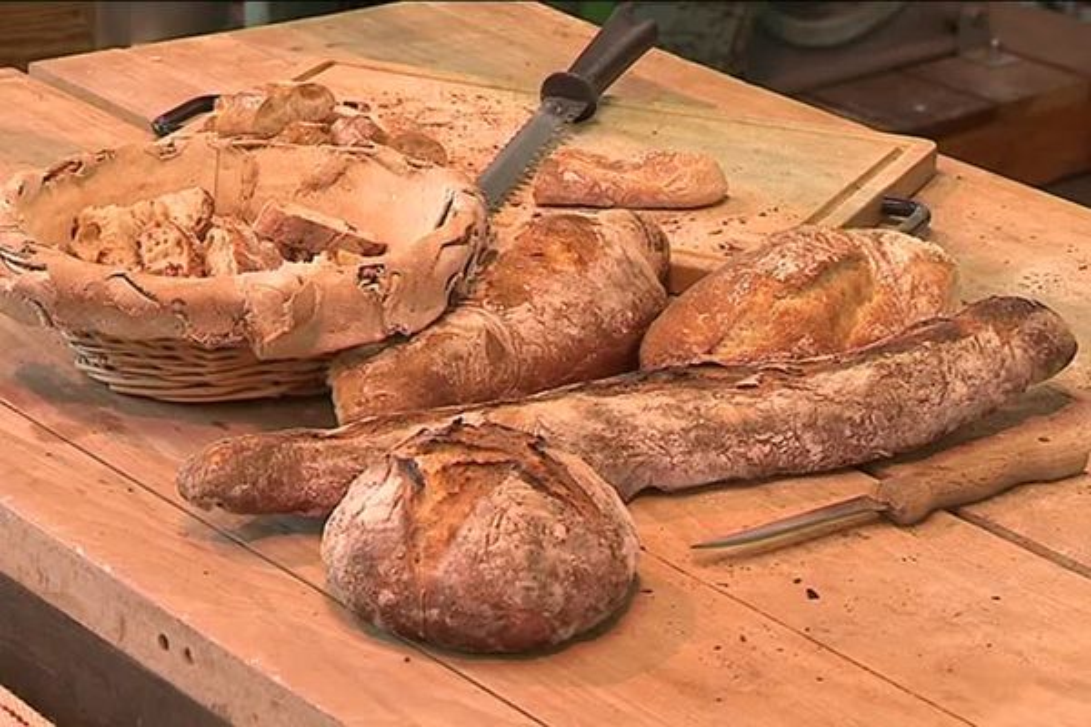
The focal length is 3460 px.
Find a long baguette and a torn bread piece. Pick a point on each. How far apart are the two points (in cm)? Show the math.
Long baguette: at (695, 415), depth ~ 203.6 cm
Torn bread piece: at (630, 180), depth ~ 240.0 cm
Difference across the image ~ 16.0 cm
Depth difference = 240.0 - 203.6 = 36.4 cm
Distance = sqrt(difference across the image**2 + depth difference**2) = sqrt(16.0**2 + 36.4**2) = 39.8 cm
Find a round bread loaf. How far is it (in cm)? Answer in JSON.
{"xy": [482, 542], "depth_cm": 185.1}
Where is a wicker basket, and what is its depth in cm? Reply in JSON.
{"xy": [193, 369], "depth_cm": 209.1}
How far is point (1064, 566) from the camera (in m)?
2.01
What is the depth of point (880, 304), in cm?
218.4
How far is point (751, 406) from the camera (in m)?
2.05
